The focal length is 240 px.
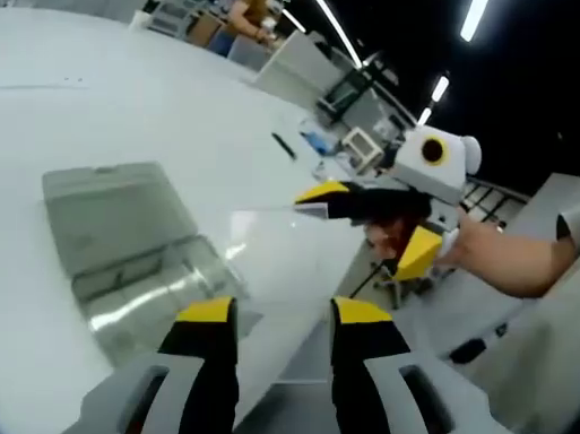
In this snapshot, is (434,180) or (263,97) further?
(263,97)

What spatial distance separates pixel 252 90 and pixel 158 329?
1044 mm

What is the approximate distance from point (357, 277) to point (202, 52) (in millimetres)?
2398

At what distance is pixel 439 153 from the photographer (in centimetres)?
19.2

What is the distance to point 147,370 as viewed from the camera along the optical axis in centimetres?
5.2

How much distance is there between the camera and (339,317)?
92mm

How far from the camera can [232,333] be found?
8.3 cm

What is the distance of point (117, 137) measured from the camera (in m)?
0.292

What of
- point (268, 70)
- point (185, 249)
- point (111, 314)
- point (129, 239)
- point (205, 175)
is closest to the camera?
point (111, 314)

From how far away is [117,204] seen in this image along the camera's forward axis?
0.228m

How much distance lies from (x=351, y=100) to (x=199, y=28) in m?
3.056

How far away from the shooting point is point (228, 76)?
89.8 cm

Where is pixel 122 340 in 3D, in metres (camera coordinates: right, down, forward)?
(-0.152, 0.120, 0.161)

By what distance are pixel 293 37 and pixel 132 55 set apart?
29.49 inches

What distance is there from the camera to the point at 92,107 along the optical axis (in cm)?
27.4

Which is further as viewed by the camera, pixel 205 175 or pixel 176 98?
pixel 176 98

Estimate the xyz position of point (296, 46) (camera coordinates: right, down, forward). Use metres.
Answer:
(0.042, -0.832, 0.970)
